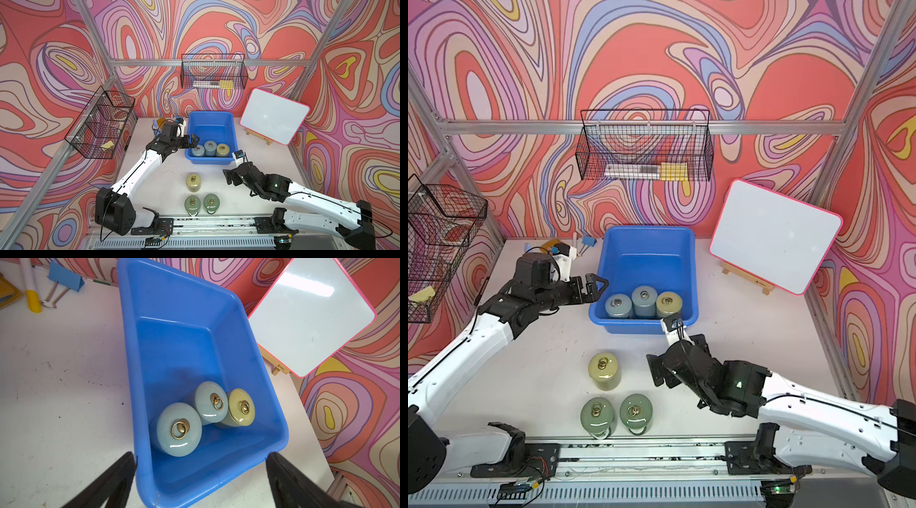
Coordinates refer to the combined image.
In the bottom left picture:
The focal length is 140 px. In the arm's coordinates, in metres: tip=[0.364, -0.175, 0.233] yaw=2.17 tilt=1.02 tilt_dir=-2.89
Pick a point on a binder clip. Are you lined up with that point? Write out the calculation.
Binder clip: pixel (64, 277)
Spot straight below the gripper: (145, 457)
Error right in the picture ≈ -0.219 m
Error up in the picture ≈ 0.316 m
Picture right, in the arm's axes = (cos(yaw), sin(yaw)) = (cos(2.17), sin(2.17)) = (-0.564, 0.826)
Picture up, in the arm's axes = (-sin(yaw), cos(yaw)) = (-0.826, -0.564)
Move = error right × picture right + error up × picture up = -0.219 × (-0.564, 0.826) + 0.316 × (-0.826, -0.564) = (-0.137, -0.359) m
Goal = tip + move = (0.364, -0.175) + (-0.137, -0.359) = (0.227, -0.534) m
Length of the move = √((-0.137)² + (-0.359)²) = 0.384 m
Lined up (within 0.02 m)? 0.384 ≥ 0.02, so no
